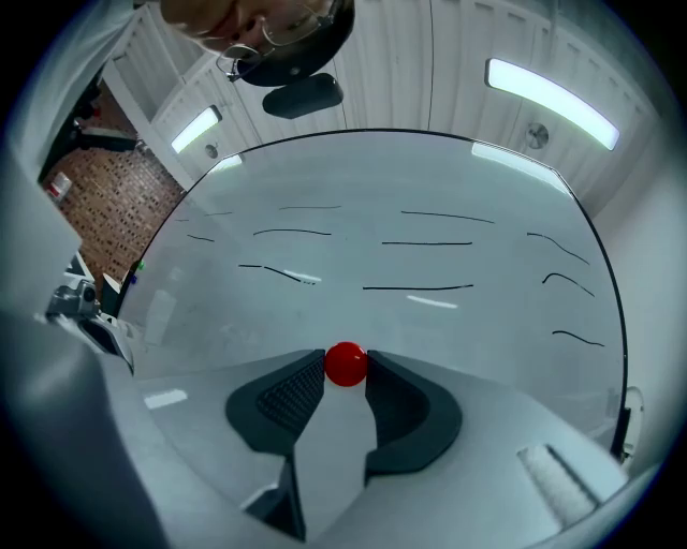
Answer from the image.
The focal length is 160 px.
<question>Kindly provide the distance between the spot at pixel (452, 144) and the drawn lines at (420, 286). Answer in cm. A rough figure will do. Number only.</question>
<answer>36</answer>
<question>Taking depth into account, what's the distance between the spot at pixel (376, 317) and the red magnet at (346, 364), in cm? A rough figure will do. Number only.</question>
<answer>5</answer>
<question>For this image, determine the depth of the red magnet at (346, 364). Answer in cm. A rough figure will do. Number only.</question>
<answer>10</answer>
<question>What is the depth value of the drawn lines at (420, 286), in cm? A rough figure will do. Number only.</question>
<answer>14</answer>
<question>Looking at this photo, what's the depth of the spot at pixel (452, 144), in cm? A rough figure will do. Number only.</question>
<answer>26</answer>
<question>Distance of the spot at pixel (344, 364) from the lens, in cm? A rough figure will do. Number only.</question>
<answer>10</answer>
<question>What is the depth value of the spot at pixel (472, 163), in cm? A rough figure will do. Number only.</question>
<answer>22</answer>
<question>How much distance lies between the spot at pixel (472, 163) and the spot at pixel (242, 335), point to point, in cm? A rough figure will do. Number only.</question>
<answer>44</answer>
